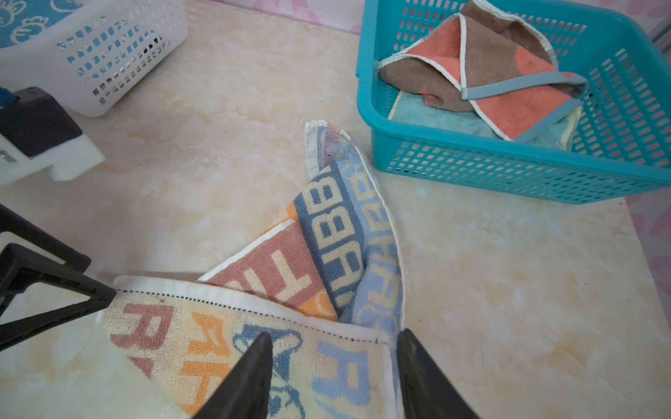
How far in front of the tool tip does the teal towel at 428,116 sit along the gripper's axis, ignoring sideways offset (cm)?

roughly 29.2 cm

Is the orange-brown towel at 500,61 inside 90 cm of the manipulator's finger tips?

yes

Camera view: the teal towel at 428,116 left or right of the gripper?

right

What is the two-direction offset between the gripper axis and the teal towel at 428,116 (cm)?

13.9 cm to the right, then 4.8 cm up

